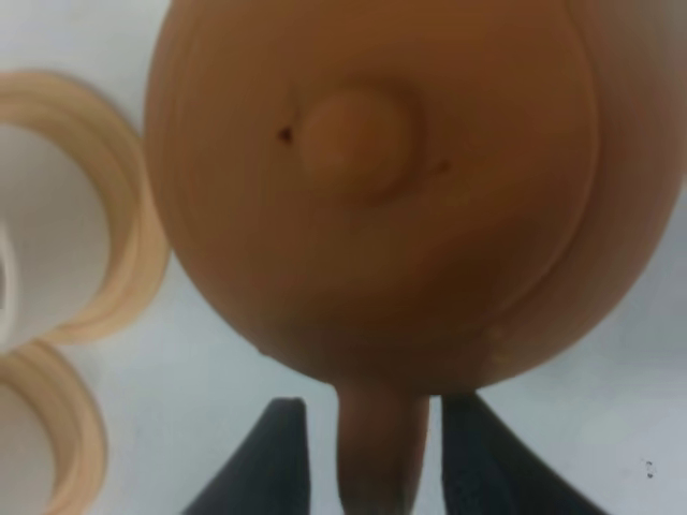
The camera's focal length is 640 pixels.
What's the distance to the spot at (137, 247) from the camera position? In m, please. 0.163 metres
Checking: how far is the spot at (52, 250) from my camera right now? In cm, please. 13.9 centimetres
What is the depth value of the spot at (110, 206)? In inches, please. 6.2 inches
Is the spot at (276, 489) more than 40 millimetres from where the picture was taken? Yes
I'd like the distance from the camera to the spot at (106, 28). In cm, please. 15.5 centimetres
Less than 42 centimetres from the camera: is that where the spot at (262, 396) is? Yes
